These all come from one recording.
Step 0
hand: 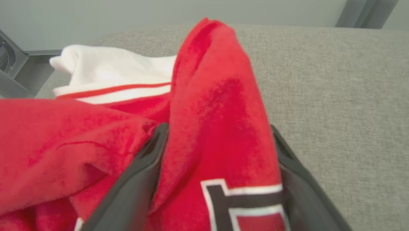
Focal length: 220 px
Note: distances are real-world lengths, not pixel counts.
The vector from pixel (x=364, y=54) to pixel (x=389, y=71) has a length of 24 mm.
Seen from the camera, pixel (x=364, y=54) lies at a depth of 178 mm.
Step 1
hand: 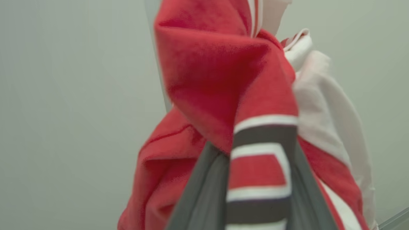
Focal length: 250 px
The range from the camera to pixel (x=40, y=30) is 453 mm.
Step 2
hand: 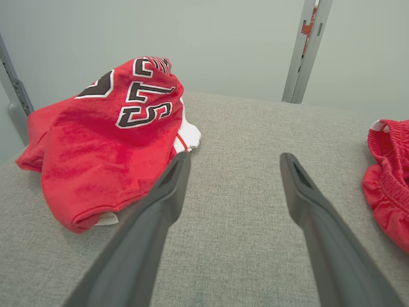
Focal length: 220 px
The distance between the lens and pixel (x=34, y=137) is 232 mm.
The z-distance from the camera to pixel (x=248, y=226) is 199 mm.
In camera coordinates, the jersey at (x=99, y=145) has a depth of 221 mm.
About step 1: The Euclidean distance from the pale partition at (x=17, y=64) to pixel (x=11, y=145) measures 139 mm.
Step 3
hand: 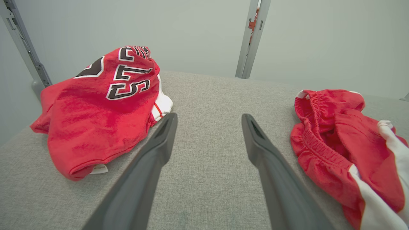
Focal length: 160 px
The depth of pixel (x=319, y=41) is 662 mm.
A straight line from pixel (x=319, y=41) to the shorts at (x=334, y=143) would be 647 mm long.
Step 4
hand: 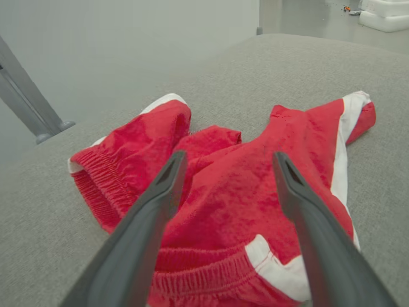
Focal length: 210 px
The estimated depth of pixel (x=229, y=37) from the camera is 880 mm.
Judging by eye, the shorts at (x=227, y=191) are 155 mm from the camera.
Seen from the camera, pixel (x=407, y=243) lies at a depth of 145 mm.
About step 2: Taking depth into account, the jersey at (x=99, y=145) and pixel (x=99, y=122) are 23 mm apart.
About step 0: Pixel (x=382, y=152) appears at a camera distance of 132 mm.
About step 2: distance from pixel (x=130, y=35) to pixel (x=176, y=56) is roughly 153 mm
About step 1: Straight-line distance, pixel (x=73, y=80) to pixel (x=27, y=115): 93 mm.
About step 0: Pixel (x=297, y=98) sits 160 mm from the camera.
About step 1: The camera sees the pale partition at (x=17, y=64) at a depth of 456 mm.
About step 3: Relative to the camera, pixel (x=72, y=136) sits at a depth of 165 mm.
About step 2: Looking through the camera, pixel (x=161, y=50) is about 704 mm away.
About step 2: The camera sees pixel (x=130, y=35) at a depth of 692 mm.
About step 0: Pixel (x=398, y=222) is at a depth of 112 mm.
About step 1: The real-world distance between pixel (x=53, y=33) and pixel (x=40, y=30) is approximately 18 mm.
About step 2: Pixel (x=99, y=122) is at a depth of 222 mm.
